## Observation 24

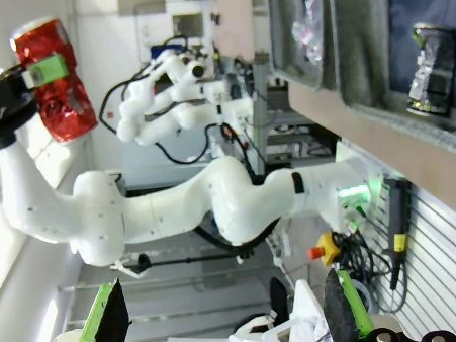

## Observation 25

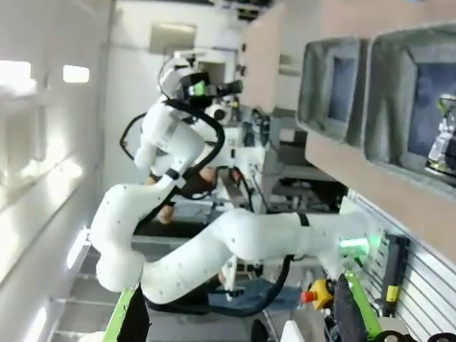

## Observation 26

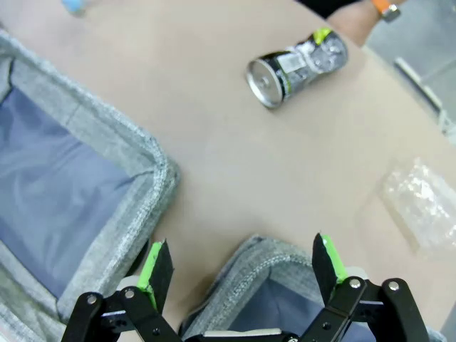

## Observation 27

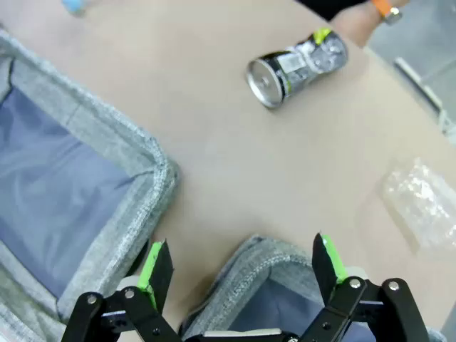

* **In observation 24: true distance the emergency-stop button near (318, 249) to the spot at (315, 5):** 2.3 feet
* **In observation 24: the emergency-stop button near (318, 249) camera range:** 3.6 feet
